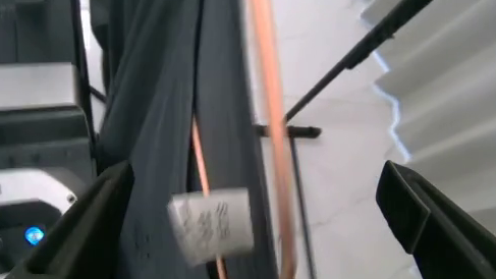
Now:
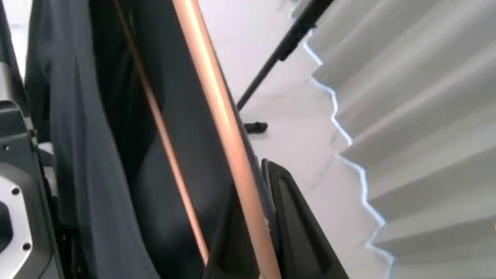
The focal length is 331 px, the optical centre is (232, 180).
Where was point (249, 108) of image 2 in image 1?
[304, 112]
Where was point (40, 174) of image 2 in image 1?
[96, 182]
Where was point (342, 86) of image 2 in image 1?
[408, 96]
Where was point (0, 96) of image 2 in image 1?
[67, 99]
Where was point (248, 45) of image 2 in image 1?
[311, 44]
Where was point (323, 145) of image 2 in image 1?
[377, 158]
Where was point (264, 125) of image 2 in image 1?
[318, 131]
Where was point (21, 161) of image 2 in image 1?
[80, 168]
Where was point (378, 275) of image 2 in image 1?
out of view
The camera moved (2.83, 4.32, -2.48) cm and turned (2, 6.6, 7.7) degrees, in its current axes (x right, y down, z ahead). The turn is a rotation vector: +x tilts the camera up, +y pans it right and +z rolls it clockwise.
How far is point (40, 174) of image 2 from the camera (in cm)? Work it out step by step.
Same point in image 1: (96, 182)
Lens distortion: small
Without the rotation = (96, 182) rotated by (-2, -6.6, -7.7) degrees = (51, 216)
Shift in y = 216 - 174 = 42 px
Pixels from centre = 216 - 180 = 36 px
Depth = (focal length * move down - pixels from centre * move ahead) / shift = (331 * 4.32 - 36 * (-2.48)) / 42 = (1429.92 - (-89.28)) / 42 = 1519.2 / 42 = 36.2 cm
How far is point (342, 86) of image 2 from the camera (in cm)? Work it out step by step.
Same point in image 1: (408, 96)
Lens distortion: small
Without the rotation = (408, 96) rotated by (-2, -6.6, -7.7) degrees = (349, 93)
Shift in x = 349 - 342 = 7 px, too small to triangulate
Estimated depth ≈ 154.8 cm
